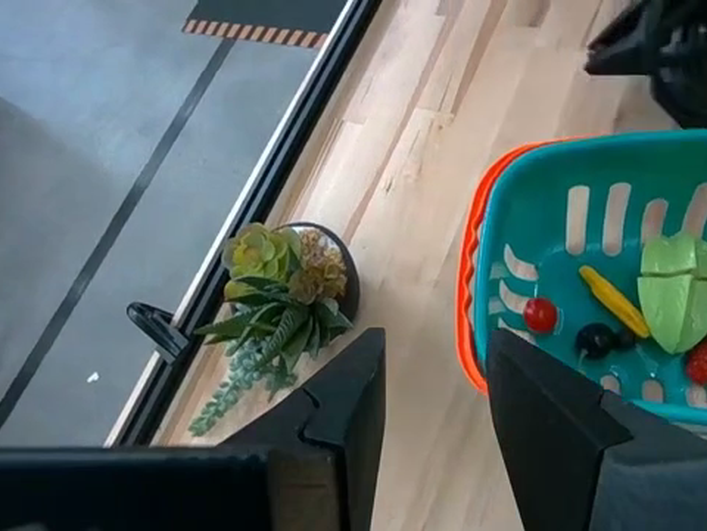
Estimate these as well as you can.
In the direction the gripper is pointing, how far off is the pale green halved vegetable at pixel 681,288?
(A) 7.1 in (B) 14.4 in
A
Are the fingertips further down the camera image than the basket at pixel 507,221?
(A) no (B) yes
B
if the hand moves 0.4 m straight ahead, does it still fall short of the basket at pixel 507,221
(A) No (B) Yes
A
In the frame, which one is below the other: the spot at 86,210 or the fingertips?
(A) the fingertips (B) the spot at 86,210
A
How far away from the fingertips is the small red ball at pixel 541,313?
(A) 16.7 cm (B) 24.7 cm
B
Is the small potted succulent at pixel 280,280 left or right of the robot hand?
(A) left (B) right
A
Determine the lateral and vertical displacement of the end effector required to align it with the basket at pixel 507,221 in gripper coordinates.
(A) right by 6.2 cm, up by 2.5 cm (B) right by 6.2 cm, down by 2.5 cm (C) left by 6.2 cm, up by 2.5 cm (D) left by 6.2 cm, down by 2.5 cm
B
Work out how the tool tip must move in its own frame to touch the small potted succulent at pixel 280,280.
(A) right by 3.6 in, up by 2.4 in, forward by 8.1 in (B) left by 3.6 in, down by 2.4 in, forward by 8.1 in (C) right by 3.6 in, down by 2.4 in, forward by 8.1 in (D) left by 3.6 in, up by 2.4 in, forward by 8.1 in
B
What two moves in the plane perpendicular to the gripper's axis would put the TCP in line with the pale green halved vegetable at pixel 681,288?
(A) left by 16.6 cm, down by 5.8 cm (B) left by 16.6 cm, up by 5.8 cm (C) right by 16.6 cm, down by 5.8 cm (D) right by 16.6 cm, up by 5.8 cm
C
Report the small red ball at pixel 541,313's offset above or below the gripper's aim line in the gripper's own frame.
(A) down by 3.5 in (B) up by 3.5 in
A
